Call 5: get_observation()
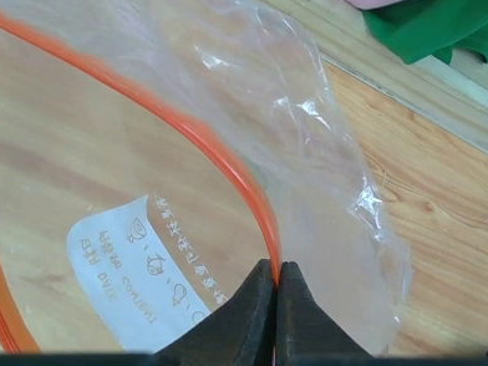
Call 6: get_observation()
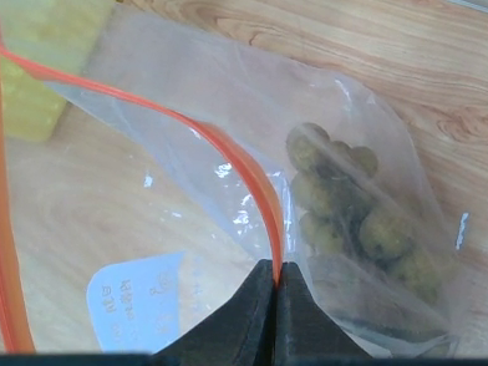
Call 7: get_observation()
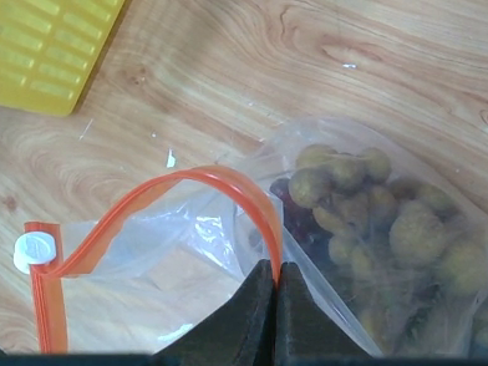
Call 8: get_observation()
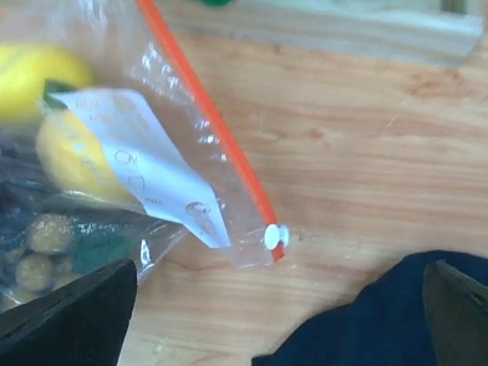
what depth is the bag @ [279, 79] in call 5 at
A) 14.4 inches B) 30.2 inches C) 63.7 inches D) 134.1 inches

A

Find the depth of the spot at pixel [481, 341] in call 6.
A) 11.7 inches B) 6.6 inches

A

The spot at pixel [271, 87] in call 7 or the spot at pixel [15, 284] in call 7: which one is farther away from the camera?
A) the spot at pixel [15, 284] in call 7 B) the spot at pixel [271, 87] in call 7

A

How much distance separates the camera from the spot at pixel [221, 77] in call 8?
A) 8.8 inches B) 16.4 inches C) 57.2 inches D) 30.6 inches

B

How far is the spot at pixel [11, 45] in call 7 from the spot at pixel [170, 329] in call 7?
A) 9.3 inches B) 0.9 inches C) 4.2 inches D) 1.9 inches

A

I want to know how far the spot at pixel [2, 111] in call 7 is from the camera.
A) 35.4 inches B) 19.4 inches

B

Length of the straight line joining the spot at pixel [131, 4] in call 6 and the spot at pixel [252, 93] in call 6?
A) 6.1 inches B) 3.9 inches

A

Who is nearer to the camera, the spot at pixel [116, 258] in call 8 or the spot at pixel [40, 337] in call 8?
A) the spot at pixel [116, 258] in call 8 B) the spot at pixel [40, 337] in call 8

B

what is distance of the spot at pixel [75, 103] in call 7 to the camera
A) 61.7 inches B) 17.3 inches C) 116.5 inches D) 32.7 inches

B

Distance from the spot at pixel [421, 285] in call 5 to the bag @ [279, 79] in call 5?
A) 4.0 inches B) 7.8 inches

B

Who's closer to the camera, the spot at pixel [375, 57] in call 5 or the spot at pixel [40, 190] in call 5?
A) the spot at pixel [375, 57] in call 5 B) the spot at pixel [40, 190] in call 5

B

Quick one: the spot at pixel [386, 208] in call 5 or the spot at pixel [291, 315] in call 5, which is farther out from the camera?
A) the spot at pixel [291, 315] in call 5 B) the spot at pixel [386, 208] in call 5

B

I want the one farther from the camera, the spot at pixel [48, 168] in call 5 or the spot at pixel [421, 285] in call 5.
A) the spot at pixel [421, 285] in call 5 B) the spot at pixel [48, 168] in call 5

A

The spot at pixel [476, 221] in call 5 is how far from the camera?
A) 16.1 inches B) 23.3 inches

A

